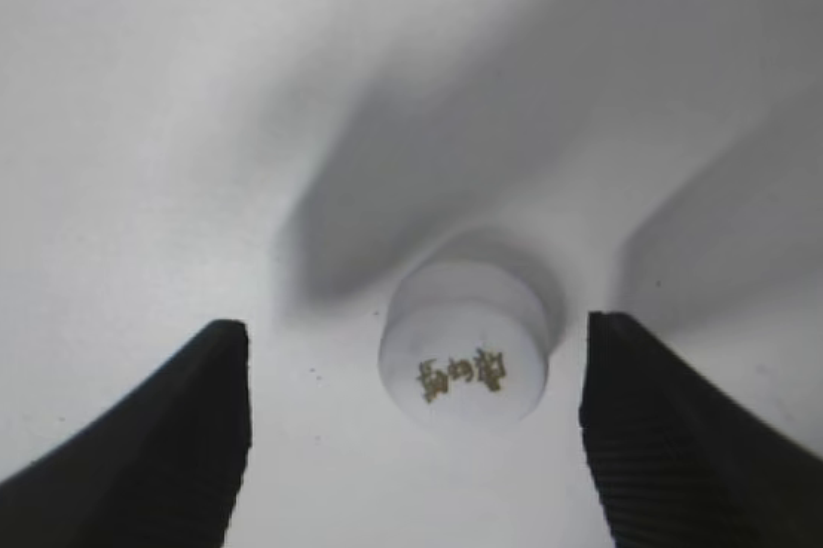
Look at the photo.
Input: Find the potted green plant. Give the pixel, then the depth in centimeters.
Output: This photo doesn't show any potted green plant.
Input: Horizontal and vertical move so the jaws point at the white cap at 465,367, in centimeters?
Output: Move the gripper 0.7cm to the right and 0.9cm up.
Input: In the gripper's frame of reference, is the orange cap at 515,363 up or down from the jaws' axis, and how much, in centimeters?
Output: No orange cap in view, so I can't say.
